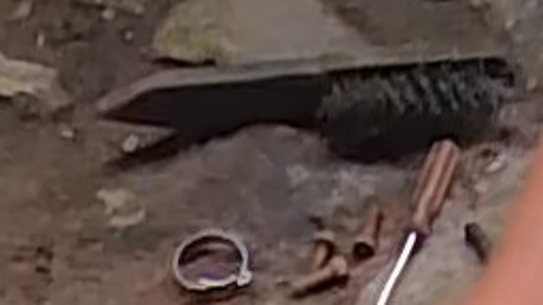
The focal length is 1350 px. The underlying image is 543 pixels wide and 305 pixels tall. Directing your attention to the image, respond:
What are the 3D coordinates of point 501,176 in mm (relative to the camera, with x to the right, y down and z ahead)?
(131, 14, 761)

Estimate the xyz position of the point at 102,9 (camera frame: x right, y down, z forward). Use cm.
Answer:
(-10.5, -9.0, 86.2)

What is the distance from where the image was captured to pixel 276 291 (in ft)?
2.350

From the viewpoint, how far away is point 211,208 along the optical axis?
744mm

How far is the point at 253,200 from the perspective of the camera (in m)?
0.745

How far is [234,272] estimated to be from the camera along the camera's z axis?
72.3 centimetres

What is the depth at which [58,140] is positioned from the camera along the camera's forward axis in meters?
0.803

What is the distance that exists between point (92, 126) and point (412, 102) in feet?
0.614

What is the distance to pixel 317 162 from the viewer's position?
0.758 metres

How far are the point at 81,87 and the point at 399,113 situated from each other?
0.650ft

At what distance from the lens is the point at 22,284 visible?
739 mm

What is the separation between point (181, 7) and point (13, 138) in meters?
0.135

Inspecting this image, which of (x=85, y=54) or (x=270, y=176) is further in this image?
(x=85, y=54)

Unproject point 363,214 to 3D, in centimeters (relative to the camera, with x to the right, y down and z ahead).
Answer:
(5.1, 3.4, 74.2)

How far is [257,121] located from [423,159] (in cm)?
9.6

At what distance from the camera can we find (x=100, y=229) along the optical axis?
2.465ft

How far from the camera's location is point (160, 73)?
2.557ft

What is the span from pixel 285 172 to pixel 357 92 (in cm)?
6.1

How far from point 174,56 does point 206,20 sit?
1.61 inches
